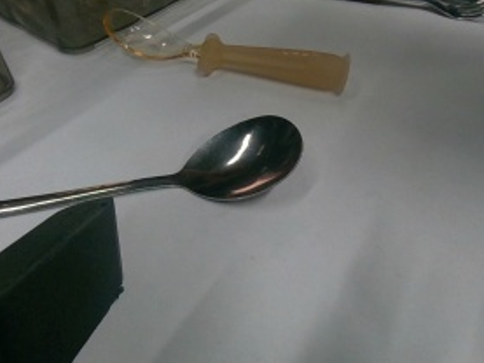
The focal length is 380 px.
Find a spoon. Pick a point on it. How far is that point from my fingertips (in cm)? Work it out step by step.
Where the fingertips would meet: at (301, 210), depth ≈ 11.4 cm
Spoon: at (303, 67), depth ≈ 19.9 cm
Forward = object depth − fingertip depth = 19.9 − 11.4 = 8.5 cm
Right of the fingertips ≈ 0.8 cm
Down from the fingertips ≈ -6.9 cm
Distance = √(forward² + right² + down²) = √(8.5² + 0.8² + (-6.9)²) = 11.0 cm
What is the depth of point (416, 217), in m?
0.165
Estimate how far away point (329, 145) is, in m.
0.184
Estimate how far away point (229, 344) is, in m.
0.121
